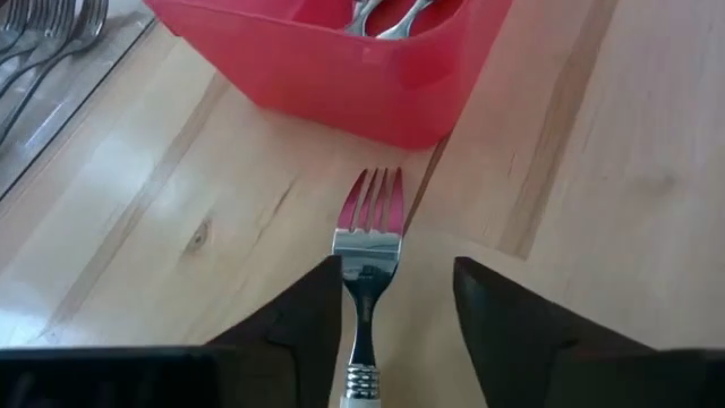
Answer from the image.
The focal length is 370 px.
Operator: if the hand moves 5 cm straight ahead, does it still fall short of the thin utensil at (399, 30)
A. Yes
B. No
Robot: A
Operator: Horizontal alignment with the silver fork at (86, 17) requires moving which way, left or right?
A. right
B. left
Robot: B
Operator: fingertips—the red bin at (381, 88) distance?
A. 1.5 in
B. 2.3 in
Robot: B
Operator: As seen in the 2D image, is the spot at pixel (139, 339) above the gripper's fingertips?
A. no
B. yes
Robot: A
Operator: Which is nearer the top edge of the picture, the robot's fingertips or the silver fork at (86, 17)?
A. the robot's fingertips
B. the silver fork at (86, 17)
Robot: B
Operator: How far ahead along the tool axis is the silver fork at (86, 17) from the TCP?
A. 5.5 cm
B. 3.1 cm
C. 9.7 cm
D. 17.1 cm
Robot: D
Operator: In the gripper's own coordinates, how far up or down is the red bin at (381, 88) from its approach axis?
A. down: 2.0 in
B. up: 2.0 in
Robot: B
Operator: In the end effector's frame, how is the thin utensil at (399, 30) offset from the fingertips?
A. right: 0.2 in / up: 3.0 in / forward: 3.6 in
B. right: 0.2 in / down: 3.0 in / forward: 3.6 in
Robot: A
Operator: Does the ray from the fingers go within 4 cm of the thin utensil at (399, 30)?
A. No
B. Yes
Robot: A
